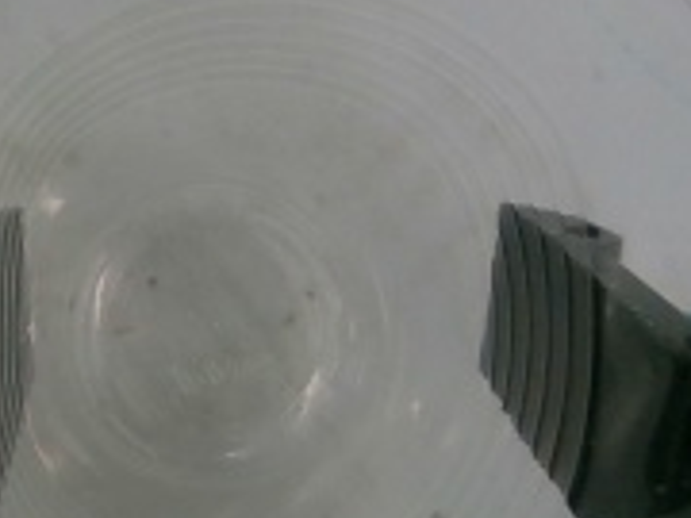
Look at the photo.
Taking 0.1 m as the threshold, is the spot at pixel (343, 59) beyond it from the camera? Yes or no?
yes
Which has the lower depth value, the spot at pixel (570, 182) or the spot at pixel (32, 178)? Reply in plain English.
Looking at the spot at pixel (570, 182) and the spot at pixel (32, 178), what sits nearer the lens is the spot at pixel (32, 178).
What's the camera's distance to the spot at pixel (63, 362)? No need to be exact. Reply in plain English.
Relative to the camera, the spot at pixel (63, 362) sits at a depth of 0.15 m.
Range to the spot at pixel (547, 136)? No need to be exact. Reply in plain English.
Measured from the camera, the spot at pixel (547, 136) is 0.19 m away.
